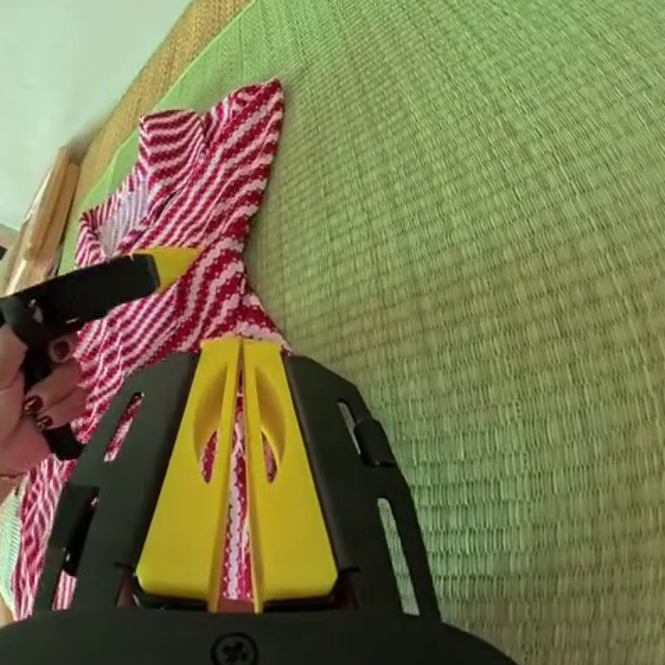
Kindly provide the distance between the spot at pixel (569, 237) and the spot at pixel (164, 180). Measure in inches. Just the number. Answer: 12.7
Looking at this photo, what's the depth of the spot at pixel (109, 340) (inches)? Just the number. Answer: 12.6
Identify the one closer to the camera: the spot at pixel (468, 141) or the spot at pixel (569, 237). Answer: spot at pixel (569, 237)
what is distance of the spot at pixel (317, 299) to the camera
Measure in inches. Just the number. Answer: 7.5
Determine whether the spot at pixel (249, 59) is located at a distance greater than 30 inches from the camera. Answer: No.
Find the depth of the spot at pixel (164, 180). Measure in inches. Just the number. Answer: 12.6
